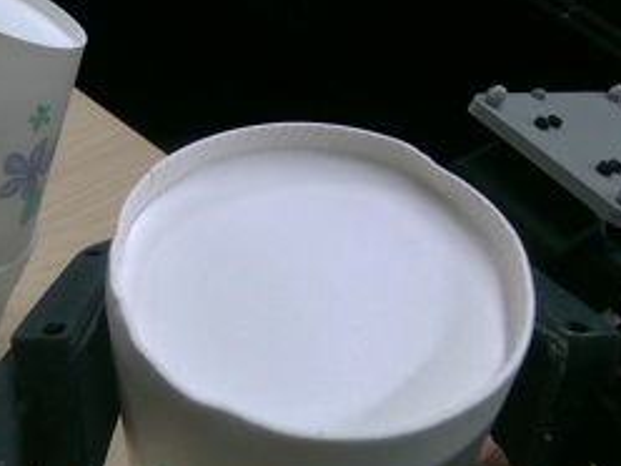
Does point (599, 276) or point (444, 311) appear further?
point (599, 276)

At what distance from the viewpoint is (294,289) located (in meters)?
0.072

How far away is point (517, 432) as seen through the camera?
83 millimetres

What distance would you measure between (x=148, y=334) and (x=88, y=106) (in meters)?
0.545

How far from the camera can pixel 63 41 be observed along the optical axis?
0.153 meters

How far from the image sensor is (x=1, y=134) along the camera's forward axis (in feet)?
0.475

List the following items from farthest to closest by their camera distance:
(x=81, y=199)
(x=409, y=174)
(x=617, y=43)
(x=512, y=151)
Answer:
(x=617, y=43) > (x=81, y=199) > (x=512, y=151) > (x=409, y=174)

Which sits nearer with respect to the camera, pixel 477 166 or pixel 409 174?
pixel 409 174

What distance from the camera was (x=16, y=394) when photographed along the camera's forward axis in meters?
0.061

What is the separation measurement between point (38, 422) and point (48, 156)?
12.5 centimetres

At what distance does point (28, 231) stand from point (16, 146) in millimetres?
40

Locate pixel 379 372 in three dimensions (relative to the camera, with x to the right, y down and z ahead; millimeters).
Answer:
(8, 16, 66)

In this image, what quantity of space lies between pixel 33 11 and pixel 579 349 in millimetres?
173

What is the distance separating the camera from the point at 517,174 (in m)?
0.166

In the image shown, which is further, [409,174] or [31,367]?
[409,174]

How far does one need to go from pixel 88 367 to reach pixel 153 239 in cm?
2.0

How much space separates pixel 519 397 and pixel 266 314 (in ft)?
0.132

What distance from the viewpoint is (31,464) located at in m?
0.066

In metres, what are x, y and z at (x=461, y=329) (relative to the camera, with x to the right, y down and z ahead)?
(0.019, 0.012, 0.072)

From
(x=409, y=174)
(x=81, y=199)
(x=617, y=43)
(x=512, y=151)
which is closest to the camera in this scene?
(x=409, y=174)

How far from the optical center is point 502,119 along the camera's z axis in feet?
0.529

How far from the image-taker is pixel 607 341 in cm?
7.4

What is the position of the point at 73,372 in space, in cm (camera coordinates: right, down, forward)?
(-3.0, 1.8, 6.6)
